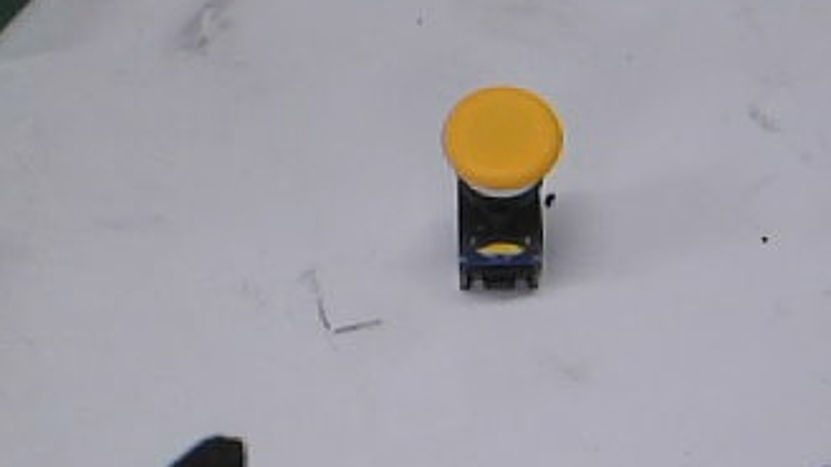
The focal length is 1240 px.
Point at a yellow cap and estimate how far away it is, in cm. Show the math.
Position in the image: (503, 132)
Edges: (443, 138), (561, 138)
Apparent size = 561 - 443 = 118 px
True size ≈ 3.7 cm
Depth = focal length · true size / apparent size = 1240 · 3.7 / 118 = 38.9 cm
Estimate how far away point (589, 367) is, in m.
0.425
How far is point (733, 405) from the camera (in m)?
0.420
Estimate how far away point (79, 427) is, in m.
0.403
